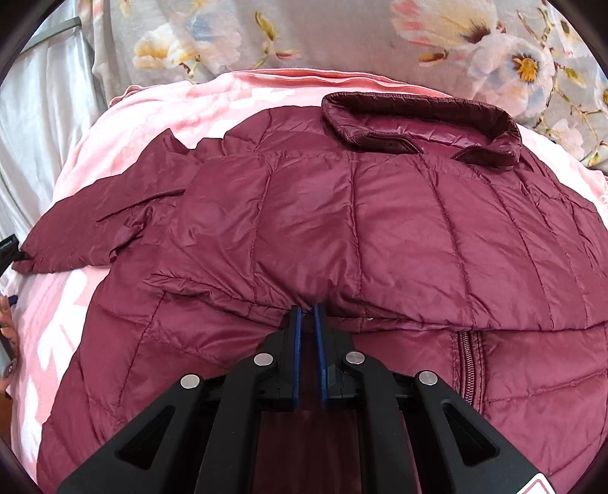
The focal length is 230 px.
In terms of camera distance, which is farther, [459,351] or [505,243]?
[505,243]

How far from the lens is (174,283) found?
0.117m

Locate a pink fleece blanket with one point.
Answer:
(124, 125)

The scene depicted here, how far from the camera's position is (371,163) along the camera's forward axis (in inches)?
6.41

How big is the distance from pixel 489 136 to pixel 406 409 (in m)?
0.297

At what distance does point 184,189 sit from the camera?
0.178 m

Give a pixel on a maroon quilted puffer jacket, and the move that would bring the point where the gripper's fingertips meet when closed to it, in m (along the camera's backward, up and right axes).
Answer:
(342, 212), offset (-0.007, 0.061, 0.020)

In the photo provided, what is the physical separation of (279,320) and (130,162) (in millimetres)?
342

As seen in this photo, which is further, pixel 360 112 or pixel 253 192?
pixel 360 112

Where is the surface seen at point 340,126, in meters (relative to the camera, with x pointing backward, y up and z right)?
(-0.207, 0.126, 0.034)

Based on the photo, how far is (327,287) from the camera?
111mm

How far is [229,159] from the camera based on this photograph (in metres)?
0.177

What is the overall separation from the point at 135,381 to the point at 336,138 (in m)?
0.255

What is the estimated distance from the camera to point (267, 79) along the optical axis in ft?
1.164

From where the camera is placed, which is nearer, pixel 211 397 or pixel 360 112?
pixel 211 397

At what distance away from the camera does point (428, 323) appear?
99mm

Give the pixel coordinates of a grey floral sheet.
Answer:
[342, 34]

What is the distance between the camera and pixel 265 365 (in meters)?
0.071

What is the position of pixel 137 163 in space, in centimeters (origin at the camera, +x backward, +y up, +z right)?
(-20.7, 10.6, -19.5)
